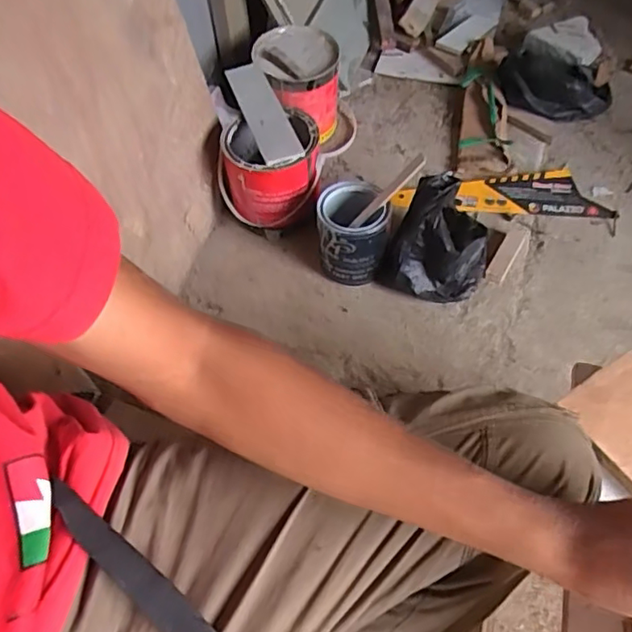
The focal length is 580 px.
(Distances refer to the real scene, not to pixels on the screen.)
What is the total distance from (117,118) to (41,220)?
1.613 feet

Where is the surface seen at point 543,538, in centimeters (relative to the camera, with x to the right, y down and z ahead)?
(12.5, 12.2, 32.6)

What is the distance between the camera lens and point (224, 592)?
403 millimetres

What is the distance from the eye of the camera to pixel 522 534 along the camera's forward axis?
13.02 inches

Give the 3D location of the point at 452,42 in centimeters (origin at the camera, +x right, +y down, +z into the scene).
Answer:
(29.5, -59.1, 124.7)

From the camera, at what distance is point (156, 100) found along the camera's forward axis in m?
0.780

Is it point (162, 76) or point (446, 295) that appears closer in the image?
point (162, 76)

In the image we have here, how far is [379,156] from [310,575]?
825 millimetres

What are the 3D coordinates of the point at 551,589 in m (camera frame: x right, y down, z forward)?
(0.277, 0.322, 0.702)

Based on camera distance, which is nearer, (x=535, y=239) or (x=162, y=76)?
(x=162, y=76)

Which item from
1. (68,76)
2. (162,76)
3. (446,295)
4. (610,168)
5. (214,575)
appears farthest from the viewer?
(610,168)

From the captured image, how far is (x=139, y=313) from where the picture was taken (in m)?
0.335

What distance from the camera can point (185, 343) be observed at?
36.0 centimetres

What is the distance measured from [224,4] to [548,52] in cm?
62.4

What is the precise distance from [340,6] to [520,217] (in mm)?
585

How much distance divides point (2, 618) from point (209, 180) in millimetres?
723

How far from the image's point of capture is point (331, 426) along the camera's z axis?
1.179 feet

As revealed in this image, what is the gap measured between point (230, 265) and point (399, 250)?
0.277 m

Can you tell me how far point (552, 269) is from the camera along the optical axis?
918mm

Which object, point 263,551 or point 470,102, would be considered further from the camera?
point 470,102

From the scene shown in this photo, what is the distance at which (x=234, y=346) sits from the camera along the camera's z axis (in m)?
0.372

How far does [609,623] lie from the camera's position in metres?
0.452

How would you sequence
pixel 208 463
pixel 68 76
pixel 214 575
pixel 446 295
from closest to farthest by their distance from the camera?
pixel 214 575 < pixel 208 463 < pixel 68 76 < pixel 446 295
